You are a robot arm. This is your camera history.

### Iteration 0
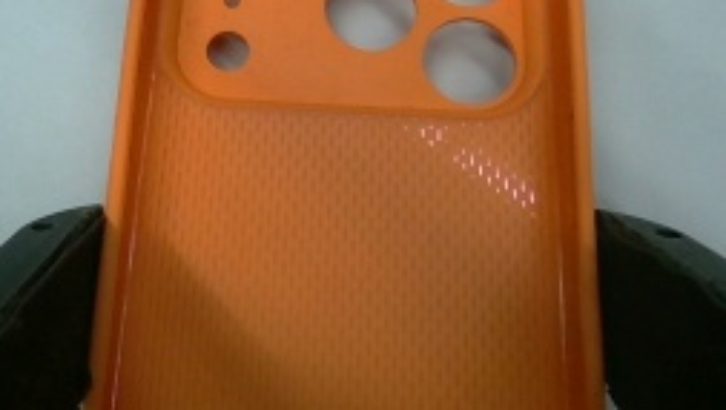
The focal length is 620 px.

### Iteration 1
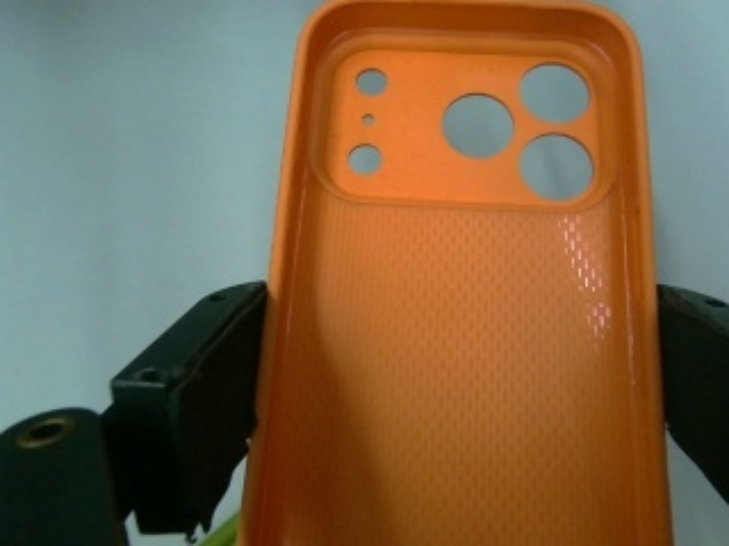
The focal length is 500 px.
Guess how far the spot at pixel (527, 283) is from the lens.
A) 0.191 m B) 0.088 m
B
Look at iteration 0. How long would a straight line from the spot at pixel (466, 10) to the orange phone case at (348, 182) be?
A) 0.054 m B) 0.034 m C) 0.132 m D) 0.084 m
B
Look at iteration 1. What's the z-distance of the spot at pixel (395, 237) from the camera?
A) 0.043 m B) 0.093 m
B

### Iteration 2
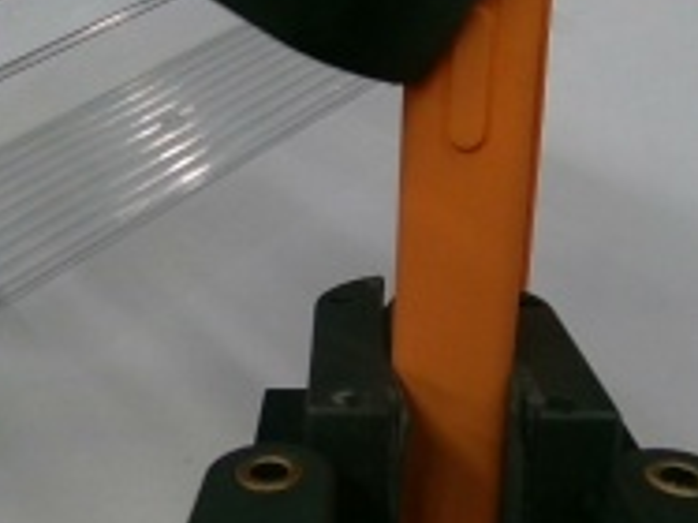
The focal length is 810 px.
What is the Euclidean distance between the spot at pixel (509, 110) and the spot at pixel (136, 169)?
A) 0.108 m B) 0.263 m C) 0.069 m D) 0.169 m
B
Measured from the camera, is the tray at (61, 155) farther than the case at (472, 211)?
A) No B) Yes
B
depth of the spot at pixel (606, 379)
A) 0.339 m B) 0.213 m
B

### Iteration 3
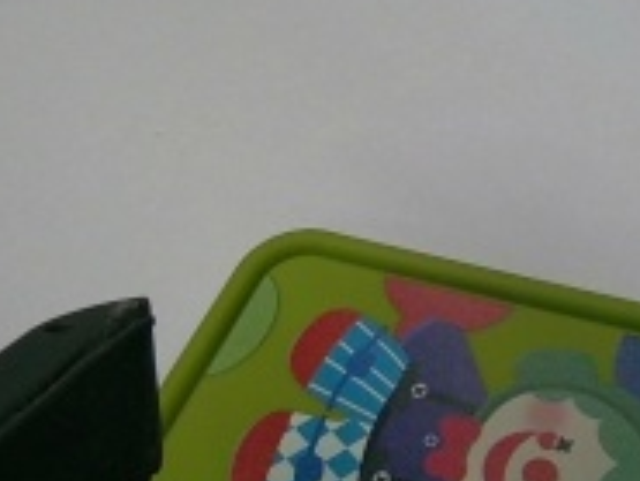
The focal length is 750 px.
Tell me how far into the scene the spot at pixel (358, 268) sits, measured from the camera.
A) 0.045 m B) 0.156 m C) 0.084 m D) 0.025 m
B
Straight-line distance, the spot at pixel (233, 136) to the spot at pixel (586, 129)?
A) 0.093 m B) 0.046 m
A

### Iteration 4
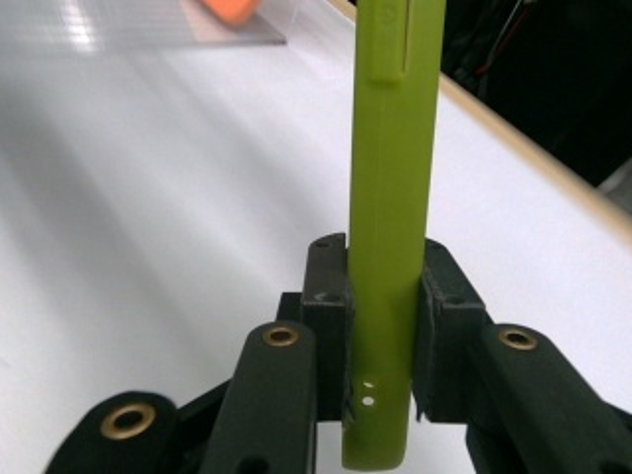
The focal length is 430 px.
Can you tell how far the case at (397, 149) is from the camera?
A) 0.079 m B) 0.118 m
A
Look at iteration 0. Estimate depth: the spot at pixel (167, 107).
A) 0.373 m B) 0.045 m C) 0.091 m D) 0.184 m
C
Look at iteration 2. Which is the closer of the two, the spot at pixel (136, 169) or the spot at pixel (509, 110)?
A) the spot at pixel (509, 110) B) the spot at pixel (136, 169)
A
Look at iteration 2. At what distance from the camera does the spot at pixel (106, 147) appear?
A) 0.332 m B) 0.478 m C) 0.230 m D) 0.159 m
A
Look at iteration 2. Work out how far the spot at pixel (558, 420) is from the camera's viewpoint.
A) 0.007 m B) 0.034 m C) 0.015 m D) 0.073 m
D
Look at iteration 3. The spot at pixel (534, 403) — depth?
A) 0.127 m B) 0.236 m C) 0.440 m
A
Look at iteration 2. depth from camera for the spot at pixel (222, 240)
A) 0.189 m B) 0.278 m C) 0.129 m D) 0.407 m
B
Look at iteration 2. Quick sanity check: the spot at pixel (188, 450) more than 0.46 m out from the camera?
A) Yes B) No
B
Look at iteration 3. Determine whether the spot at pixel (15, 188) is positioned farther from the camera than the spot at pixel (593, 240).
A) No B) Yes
B
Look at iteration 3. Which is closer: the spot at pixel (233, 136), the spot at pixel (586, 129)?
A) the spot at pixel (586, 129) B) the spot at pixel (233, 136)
A
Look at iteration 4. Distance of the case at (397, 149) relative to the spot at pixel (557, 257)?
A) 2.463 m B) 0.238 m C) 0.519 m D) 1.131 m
B
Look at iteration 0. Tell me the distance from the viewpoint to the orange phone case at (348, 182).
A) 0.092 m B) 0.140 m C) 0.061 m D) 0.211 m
A
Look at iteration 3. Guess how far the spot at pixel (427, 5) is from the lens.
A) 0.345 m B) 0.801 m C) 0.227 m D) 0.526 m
C
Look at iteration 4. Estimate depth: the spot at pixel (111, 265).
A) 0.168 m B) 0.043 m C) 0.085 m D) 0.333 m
A
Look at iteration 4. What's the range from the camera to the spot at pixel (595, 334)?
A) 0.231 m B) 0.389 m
A
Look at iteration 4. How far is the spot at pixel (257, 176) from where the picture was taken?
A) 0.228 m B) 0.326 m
A
